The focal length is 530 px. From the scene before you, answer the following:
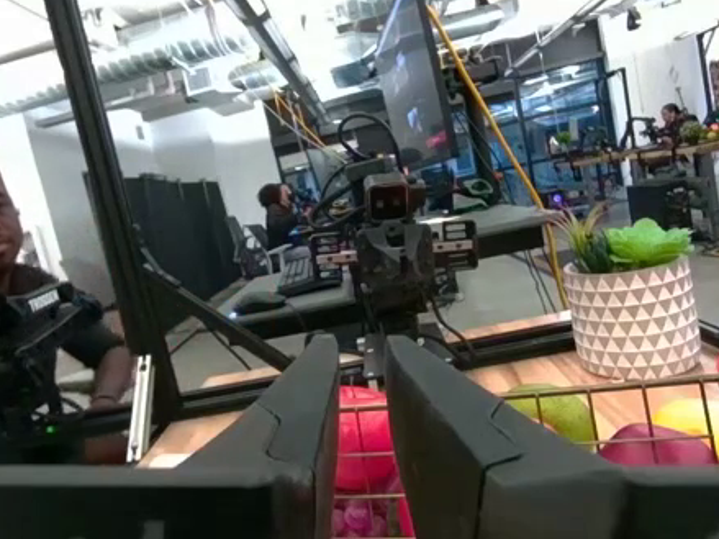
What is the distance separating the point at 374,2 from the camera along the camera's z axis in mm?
4441

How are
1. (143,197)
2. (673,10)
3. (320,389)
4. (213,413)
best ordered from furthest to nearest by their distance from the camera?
(673,10), (143,197), (213,413), (320,389)

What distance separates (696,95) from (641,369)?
5.16 meters

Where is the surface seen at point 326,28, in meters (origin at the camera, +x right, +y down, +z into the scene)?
(-0.288, -2.069, 4.537)

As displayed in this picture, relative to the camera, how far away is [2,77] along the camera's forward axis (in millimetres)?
4215

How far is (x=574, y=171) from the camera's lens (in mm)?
5249

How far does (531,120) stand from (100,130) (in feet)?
16.81

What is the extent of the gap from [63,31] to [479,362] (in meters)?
0.71

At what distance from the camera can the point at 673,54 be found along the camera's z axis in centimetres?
488.9

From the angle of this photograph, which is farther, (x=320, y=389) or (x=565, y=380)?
(x=565, y=380)

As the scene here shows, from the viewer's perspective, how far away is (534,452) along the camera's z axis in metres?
0.06

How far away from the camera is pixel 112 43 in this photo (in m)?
3.84

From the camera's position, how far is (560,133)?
5.28m

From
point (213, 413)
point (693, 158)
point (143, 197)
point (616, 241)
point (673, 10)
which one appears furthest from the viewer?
point (673, 10)

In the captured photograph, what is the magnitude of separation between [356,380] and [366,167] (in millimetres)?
296

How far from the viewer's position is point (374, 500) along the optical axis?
0.39 m

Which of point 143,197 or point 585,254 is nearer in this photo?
point 585,254

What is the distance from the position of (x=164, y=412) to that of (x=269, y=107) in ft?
15.00

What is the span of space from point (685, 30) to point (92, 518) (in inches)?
231.70

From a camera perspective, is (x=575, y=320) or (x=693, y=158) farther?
(x=693, y=158)

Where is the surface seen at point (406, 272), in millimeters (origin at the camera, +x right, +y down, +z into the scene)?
(46, 3, 544)

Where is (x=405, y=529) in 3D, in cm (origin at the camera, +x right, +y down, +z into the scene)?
(3.2, 18.6, 38.5)

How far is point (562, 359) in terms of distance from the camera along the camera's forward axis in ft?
2.35
